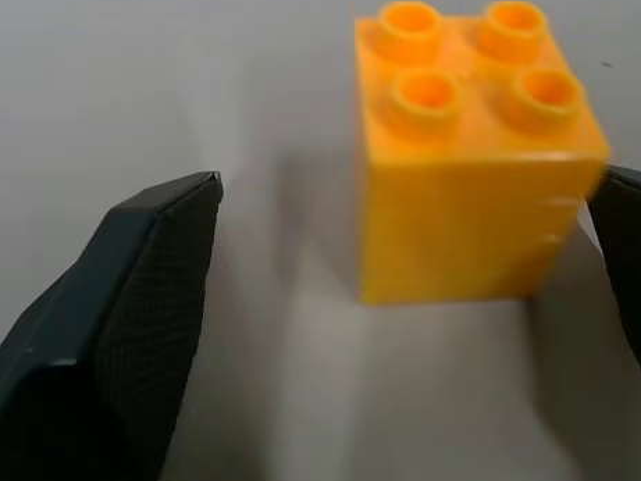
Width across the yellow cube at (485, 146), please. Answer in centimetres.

3.2 cm

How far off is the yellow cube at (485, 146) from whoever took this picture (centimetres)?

7.0 cm

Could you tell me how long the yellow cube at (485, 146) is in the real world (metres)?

0.046 m

